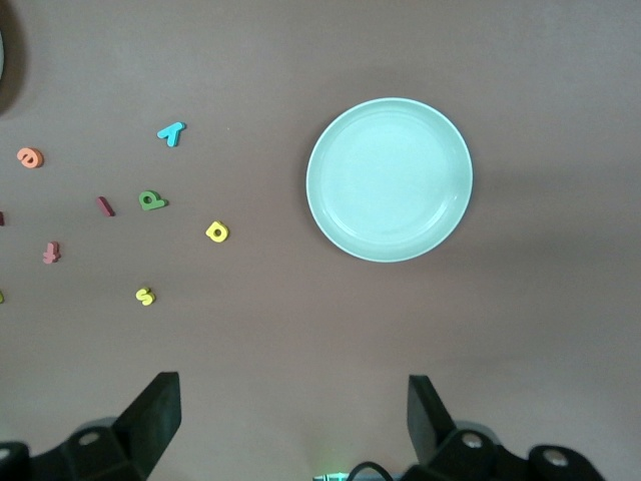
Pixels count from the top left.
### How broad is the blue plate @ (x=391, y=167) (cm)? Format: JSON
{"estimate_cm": 19.7}

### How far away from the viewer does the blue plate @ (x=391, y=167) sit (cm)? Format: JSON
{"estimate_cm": 47.9}

